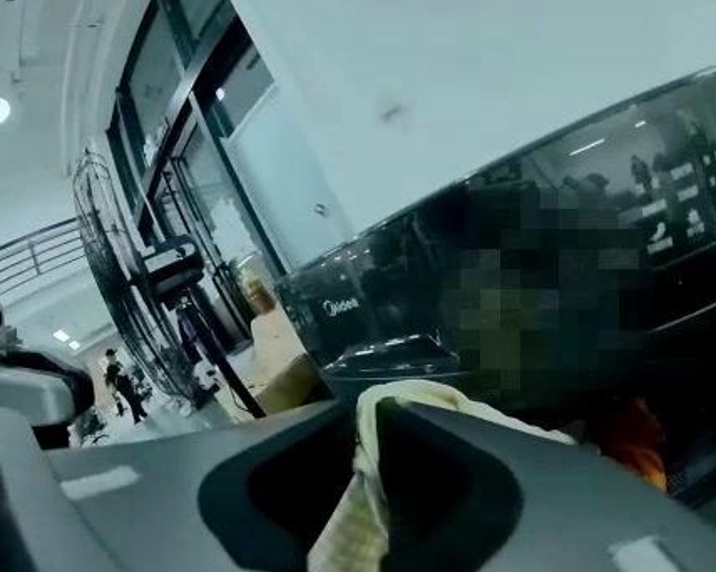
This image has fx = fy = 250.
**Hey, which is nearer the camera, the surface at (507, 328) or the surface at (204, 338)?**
The surface at (507, 328).

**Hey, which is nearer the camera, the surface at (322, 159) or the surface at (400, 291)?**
The surface at (400, 291).

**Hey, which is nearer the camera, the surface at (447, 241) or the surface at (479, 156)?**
The surface at (447, 241).

